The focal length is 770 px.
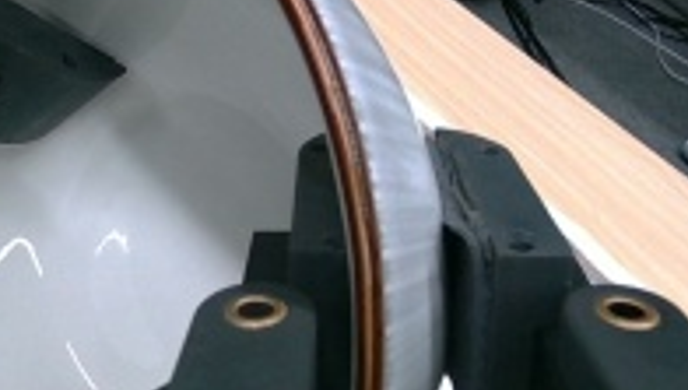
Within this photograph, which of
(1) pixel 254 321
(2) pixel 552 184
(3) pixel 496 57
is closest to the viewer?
(1) pixel 254 321

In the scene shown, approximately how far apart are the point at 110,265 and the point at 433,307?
0.350 ft

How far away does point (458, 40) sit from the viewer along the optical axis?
0.53m

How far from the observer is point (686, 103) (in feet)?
6.01

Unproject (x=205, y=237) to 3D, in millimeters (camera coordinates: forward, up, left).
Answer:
(163, -9, 29)

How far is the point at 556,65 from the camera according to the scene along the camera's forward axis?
68.63 inches

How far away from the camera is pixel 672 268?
0.44 m

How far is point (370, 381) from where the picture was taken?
71 mm

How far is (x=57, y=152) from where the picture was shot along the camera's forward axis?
0.17m

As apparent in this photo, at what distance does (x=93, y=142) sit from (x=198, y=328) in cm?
11.2

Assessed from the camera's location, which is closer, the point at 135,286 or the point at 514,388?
the point at 514,388

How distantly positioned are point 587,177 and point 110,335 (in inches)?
14.29

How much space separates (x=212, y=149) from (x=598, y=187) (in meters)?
0.35

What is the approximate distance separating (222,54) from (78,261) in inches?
2.44

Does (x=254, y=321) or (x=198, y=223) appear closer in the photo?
(x=254, y=321)

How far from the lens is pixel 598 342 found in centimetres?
6.6

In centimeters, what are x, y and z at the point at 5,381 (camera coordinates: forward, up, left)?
(16.5, -4.0, 7.3)

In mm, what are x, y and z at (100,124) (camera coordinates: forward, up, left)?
(170, 16, 55)

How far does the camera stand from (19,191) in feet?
0.56

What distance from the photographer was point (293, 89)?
13.5 centimetres

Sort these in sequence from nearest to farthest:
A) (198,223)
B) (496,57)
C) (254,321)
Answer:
(254,321) → (198,223) → (496,57)

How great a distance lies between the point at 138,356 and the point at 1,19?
7.5 cm
